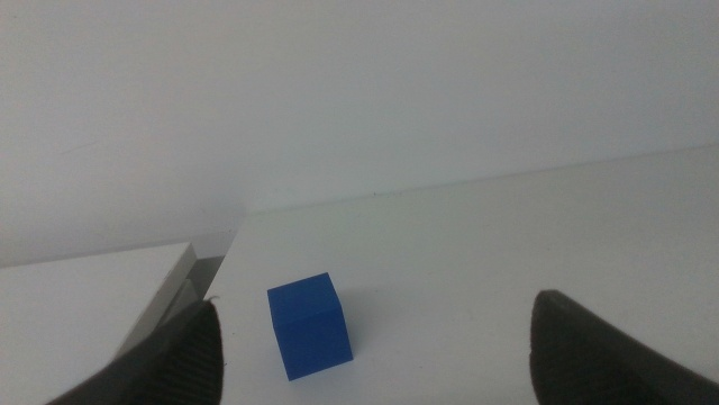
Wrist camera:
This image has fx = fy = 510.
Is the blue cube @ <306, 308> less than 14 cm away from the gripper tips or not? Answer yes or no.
No.

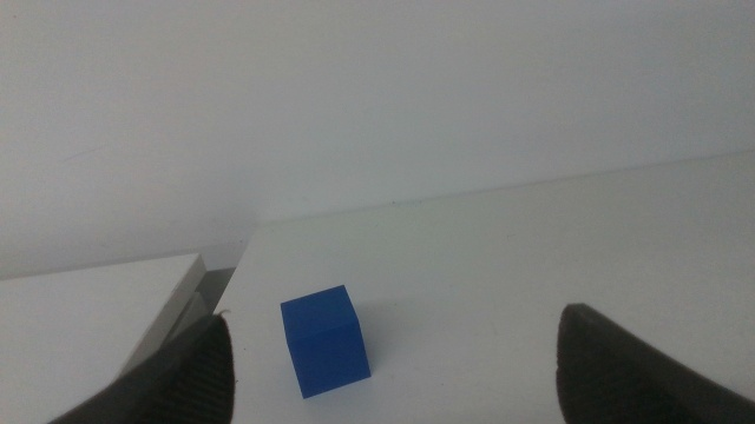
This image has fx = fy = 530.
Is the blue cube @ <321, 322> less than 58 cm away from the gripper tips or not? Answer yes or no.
Yes.

